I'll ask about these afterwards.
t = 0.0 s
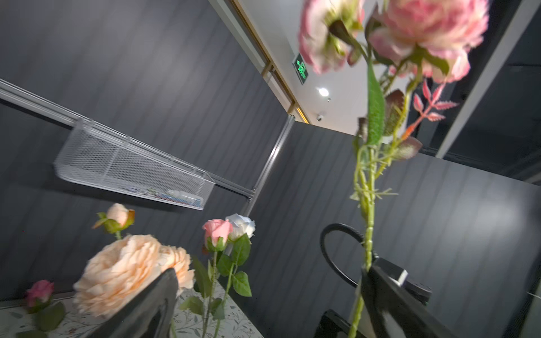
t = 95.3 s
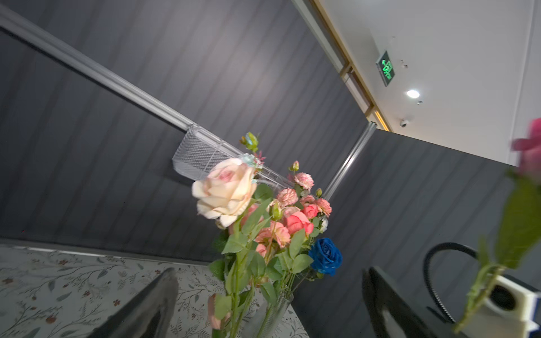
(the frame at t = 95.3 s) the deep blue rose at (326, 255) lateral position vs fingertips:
118 millimetres right.
